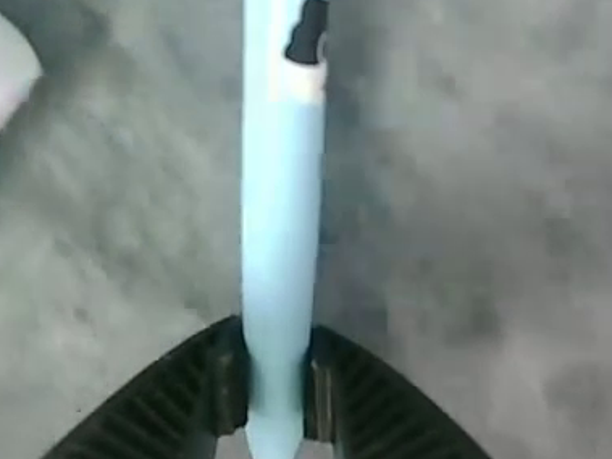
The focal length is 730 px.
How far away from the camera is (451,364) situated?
0.129m

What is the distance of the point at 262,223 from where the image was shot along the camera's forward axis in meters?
0.107

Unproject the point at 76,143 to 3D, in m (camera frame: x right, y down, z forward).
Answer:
(-0.036, -0.014, 0.116)

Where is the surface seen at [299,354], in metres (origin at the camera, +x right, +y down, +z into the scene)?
(-0.001, 0.021, 0.120)

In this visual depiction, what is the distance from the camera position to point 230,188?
118 millimetres

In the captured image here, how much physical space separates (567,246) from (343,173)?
3.9cm

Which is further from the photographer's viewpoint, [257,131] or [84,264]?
[84,264]

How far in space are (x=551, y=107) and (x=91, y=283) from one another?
8.1cm

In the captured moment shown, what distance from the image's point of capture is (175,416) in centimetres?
10.3

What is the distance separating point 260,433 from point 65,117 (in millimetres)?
62

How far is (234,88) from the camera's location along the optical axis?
110mm

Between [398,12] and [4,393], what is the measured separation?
0.332 feet

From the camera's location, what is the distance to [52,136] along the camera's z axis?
0.381 ft

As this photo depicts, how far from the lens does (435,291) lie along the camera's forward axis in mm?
123

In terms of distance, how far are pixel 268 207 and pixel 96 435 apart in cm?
3.9

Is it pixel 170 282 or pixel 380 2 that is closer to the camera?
pixel 380 2

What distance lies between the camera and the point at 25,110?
11.5 centimetres

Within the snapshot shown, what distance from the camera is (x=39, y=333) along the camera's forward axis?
13.4 cm

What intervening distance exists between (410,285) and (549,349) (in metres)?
0.028

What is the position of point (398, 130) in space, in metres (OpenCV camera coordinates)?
(0.014, -0.015, 0.111)

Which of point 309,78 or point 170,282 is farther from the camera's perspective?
point 170,282
